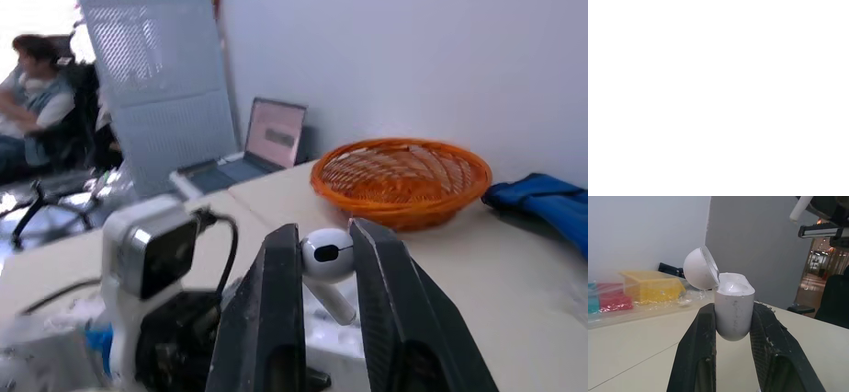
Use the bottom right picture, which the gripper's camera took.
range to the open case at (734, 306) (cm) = 7.7
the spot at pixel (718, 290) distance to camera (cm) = 8.1
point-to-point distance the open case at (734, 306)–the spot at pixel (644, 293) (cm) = 43.4
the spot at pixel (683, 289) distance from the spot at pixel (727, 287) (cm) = 49.8
